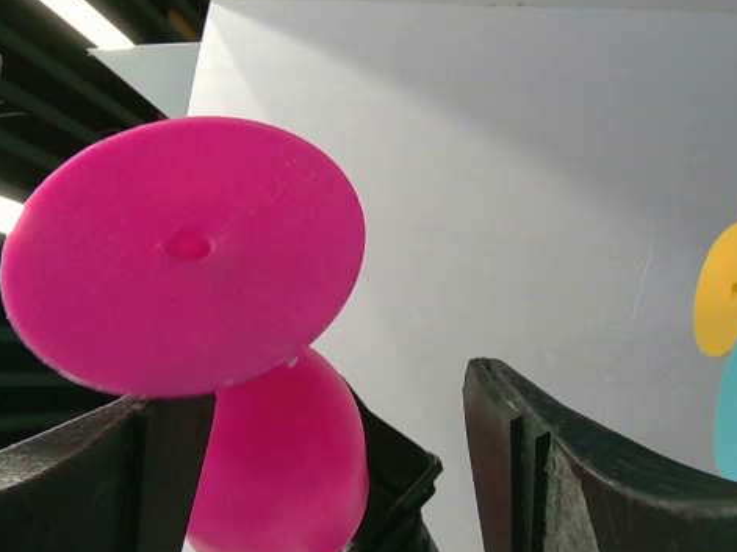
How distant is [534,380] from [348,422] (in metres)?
0.534

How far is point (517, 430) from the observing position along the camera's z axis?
0.328ft

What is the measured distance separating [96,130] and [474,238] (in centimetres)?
204.0

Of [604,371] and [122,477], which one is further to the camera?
[604,371]

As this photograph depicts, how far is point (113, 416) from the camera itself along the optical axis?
0.327ft

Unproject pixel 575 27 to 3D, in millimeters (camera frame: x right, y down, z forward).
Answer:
(250, -301, 751)

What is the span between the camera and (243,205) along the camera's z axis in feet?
0.439

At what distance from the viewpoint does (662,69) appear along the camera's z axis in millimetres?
719

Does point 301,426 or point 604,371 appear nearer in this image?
point 301,426

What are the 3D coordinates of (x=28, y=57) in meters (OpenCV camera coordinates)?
(-1.074, -0.692, 1.961)

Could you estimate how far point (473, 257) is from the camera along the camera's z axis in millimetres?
741

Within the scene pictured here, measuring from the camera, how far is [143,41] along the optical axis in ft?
8.283

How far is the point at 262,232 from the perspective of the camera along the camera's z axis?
0.131 metres

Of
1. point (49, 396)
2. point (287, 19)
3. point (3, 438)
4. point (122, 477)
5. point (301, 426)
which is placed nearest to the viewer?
point (122, 477)

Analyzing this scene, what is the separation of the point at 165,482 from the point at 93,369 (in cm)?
2.5

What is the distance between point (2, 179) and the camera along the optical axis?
78.87 inches

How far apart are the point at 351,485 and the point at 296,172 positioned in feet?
0.406

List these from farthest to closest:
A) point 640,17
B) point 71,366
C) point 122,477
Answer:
point 640,17 → point 71,366 → point 122,477

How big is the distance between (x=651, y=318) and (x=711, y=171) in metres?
0.179

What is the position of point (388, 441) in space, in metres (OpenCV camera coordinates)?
(0.010, 0.078, 0.286)

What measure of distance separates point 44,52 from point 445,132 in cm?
181.3

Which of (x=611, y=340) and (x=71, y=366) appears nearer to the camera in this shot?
(x=71, y=366)

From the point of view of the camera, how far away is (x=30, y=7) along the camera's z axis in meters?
1.981
